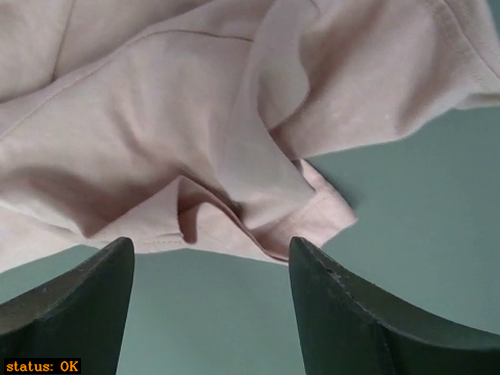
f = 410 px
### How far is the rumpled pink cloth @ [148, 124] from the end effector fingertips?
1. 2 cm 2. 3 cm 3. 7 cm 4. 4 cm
3.

